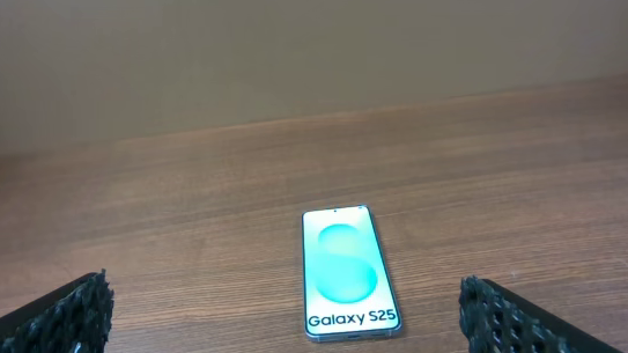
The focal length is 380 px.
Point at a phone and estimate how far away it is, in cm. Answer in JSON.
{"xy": [351, 306], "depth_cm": 28.6}
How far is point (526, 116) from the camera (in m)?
0.54
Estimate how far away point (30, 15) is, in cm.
52.4
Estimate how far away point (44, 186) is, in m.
0.51
